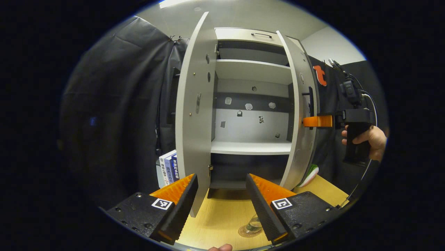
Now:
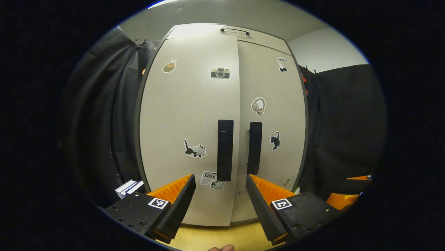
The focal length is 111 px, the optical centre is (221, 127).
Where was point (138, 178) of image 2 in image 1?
hidden
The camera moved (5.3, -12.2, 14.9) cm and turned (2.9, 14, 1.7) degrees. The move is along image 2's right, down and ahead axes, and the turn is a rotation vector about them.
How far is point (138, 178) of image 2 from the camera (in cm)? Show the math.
Match in image 1: hidden, so can't triangulate
Depth by eye ≈ 50.9 cm
